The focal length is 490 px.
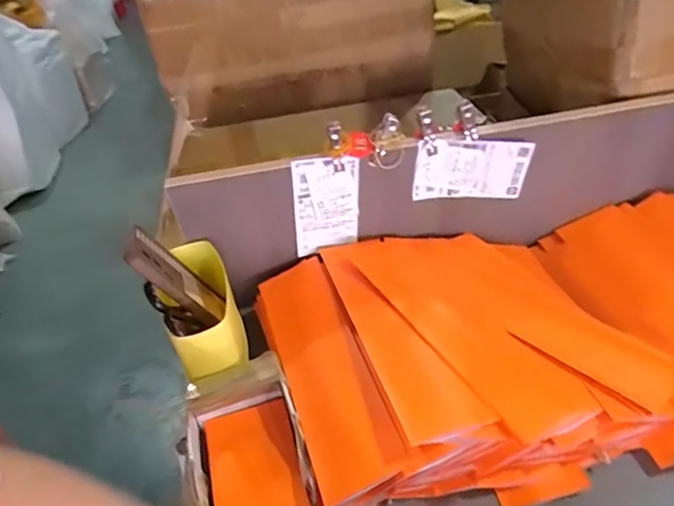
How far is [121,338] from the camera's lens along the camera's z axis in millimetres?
1728

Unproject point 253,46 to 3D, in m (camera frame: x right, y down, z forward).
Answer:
(-0.145, -0.358, 0.845)

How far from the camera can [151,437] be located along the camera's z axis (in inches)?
51.86

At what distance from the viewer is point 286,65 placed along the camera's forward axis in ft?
2.923

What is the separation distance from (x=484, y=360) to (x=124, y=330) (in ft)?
5.110

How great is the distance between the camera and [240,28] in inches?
31.83

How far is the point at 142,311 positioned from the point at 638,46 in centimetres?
164.5

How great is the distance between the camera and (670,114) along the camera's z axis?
0.576 m

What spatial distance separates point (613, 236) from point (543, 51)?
0.921 feet

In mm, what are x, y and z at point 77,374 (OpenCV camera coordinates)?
(-872, 409, 1635)

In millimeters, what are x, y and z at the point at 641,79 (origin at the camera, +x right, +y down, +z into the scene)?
(359, -205, 572)

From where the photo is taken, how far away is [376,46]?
0.895 meters

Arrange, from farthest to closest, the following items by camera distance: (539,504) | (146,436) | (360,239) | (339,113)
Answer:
(146,436) → (339,113) → (360,239) → (539,504)

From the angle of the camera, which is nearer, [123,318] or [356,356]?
[356,356]

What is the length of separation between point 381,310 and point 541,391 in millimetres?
168

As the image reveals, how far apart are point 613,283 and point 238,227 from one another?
18.47 inches

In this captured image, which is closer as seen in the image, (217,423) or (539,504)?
(539,504)

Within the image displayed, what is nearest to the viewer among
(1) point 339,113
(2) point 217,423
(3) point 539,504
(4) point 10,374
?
(3) point 539,504

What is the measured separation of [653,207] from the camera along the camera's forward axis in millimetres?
617

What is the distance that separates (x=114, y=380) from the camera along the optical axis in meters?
1.473

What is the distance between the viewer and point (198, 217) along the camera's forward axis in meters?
0.630

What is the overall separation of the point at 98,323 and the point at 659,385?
173.8 cm

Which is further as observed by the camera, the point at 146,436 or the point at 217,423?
the point at 146,436
